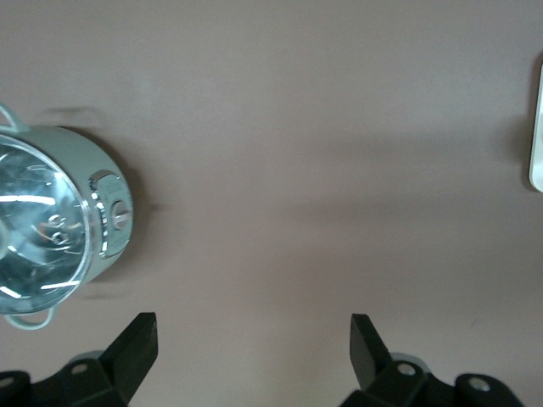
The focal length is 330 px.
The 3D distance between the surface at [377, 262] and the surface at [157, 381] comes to 469 mm.
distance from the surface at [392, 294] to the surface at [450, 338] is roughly 146 mm
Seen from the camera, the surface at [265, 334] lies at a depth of 596 mm.
